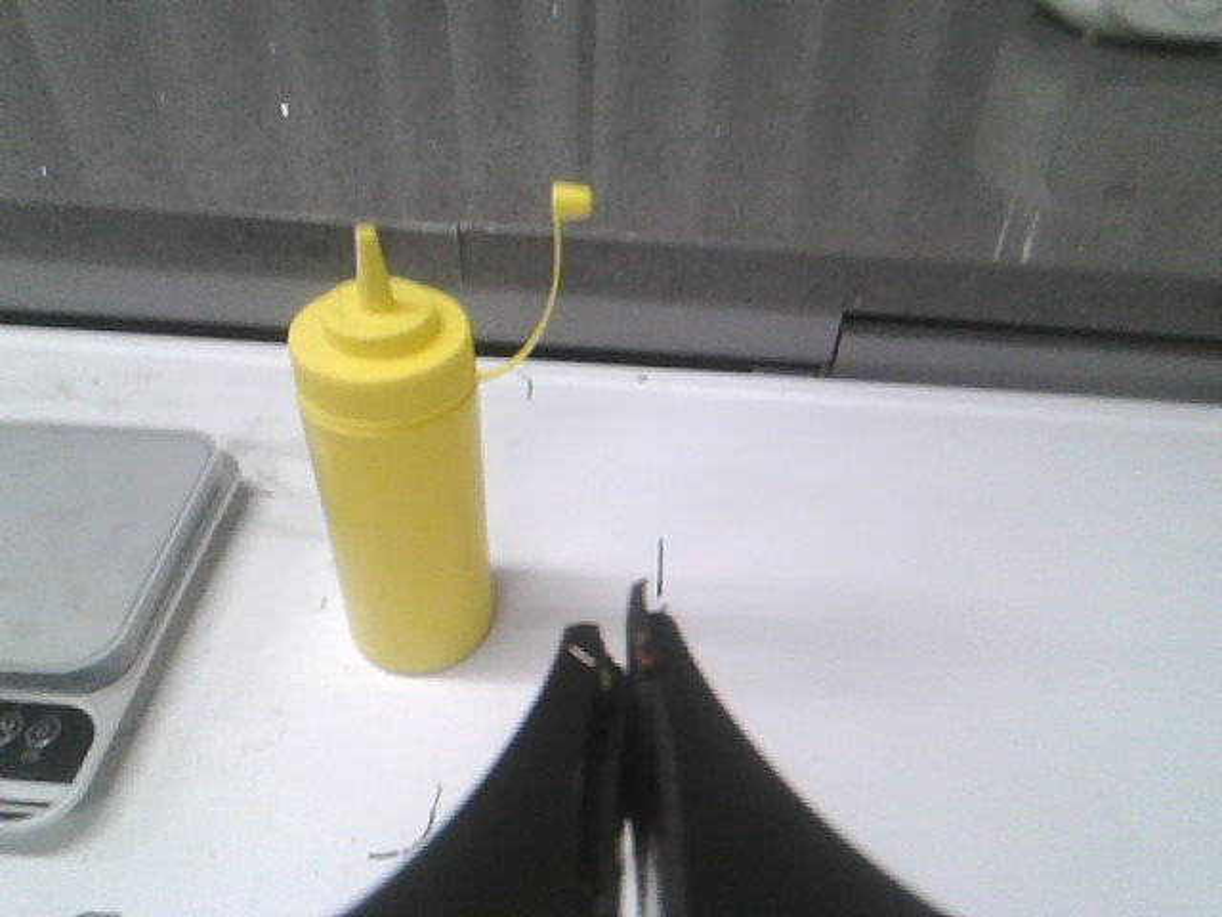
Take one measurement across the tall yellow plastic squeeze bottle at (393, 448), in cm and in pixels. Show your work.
True span ≈ 5.7 cm
Edge pixels: (314, 463), (477, 433)
Span in the image = sqrt((477 - 314)^2 + (463 - 433)^2) = 166 px
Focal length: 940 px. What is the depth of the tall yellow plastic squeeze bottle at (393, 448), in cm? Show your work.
Depth = focal length * true span / span in the image = 940 * 5.7 / 166 = 32.3 cm
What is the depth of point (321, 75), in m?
0.68
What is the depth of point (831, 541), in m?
0.47
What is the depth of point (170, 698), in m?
0.39
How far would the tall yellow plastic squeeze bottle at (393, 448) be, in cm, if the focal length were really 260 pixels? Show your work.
Depth = focal length * true span / span in the image = 260 * 5.7 / 166 = 8.9 cm
